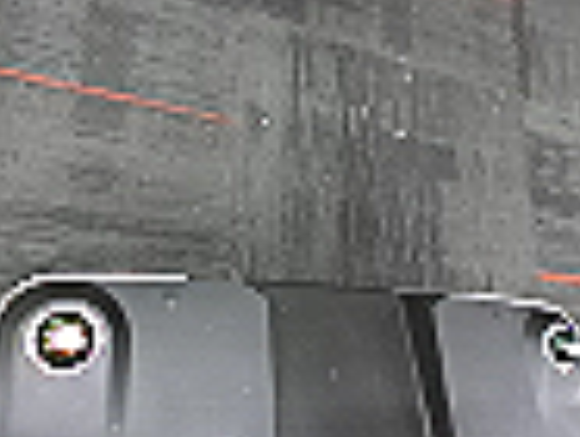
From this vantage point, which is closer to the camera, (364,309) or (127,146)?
(364,309)

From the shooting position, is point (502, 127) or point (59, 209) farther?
point (502, 127)

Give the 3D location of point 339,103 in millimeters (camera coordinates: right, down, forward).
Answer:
(88, -199, 970)

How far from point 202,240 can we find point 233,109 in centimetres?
21.9

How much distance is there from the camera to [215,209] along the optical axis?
0.82 metres

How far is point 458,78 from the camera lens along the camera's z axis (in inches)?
43.68

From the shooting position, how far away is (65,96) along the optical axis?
773 mm

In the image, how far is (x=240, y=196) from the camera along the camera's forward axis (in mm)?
844

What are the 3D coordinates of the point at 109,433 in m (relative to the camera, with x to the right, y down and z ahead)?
(-0.137, 0.164, 0.428)

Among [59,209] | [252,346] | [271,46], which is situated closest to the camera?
[252,346]

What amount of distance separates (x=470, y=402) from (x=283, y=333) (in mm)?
220

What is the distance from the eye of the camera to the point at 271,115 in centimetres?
90.5

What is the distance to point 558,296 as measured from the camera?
105.8 cm

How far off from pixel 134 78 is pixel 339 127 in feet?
1.12

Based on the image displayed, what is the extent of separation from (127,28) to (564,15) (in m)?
1.03

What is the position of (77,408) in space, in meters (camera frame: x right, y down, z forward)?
(-0.159, 0.144, 0.424)

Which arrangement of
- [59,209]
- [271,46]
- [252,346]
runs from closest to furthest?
[252,346], [59,209], [271,46]

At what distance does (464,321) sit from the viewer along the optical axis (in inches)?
24.31

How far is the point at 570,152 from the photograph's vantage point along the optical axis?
3.900 feet

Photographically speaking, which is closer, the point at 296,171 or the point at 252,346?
the point at 252,346

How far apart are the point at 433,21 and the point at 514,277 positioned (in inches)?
20.95

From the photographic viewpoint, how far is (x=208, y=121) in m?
0.86

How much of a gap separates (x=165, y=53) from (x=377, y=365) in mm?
562
